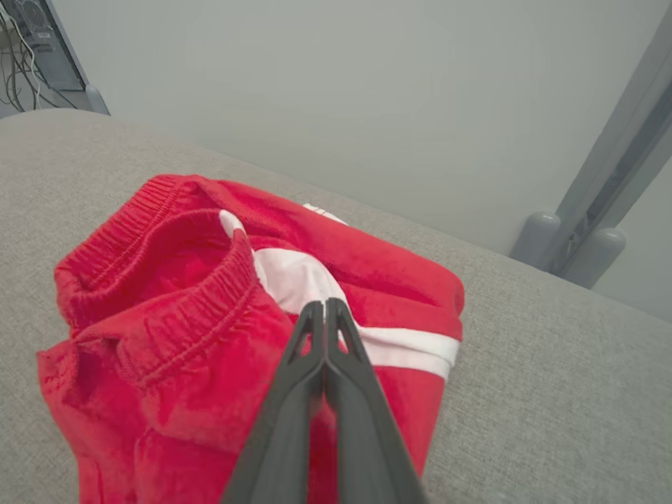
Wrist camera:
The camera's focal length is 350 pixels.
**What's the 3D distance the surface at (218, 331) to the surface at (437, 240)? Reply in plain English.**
Roughly 16.9 cm.

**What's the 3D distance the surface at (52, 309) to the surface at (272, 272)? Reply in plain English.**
Roughly 16.3 cm.

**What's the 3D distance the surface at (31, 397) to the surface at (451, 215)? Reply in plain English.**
Roughly 49.0 cm.

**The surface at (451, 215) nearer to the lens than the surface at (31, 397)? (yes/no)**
No

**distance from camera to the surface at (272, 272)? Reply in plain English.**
About 13.2 cm.

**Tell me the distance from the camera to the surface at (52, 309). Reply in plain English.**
It's about 19.7 cm away.

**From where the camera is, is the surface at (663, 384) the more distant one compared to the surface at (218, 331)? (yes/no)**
Yes

